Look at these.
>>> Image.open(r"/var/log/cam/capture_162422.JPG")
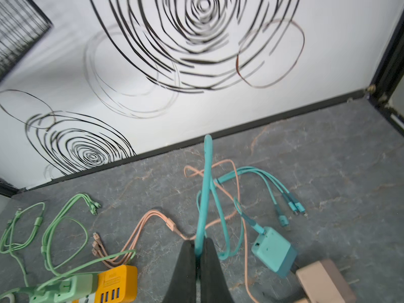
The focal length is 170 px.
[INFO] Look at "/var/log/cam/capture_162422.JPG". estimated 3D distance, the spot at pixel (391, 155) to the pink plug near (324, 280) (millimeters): 220
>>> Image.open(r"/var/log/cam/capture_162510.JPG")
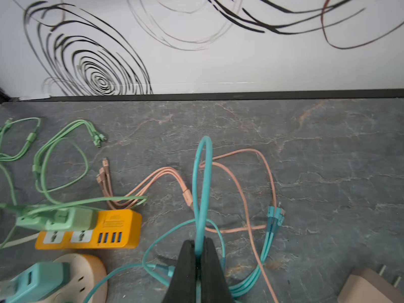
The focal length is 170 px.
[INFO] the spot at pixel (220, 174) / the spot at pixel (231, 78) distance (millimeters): 211
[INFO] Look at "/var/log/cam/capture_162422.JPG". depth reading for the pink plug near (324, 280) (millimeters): 208
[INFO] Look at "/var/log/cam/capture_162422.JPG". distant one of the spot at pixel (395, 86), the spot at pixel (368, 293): spot at pixel (395, 86)
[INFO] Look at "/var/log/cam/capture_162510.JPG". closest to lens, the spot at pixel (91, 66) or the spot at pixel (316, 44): spot at pixel (316, 44)
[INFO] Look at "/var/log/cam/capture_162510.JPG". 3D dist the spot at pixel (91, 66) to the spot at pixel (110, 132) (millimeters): 186
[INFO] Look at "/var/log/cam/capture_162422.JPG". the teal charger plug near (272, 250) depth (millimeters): 232
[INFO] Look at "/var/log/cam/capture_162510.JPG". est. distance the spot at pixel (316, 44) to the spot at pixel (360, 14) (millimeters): 56
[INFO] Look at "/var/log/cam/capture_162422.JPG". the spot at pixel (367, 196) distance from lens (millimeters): 261
